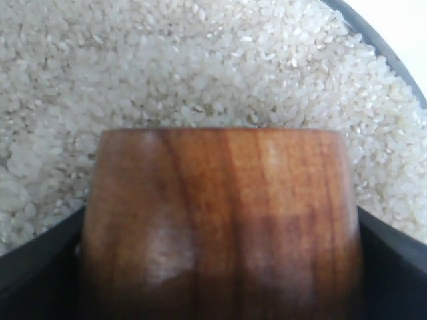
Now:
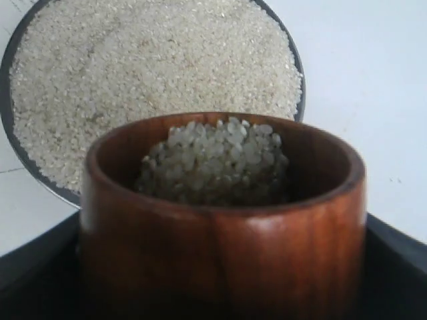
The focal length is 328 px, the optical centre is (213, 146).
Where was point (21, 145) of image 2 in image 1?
out of view
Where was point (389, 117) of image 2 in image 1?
out of view
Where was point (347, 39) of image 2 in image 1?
out of view
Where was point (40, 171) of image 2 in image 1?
out of view
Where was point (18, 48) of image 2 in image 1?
out of view
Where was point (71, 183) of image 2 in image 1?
out of view
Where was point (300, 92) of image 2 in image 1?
out of view
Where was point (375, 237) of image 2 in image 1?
on the gripper
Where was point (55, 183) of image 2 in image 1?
out of view
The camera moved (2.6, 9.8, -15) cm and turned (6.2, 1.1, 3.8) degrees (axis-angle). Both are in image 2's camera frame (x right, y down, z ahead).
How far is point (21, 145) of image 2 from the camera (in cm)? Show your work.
Match in image 1: out of view, so can't triangulate
Depth by eye ≈ 23.0 cm
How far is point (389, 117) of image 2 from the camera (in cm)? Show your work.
Match in image 1: out of view, so can't triangulate
Depth by eye ≈ 31.4 cm
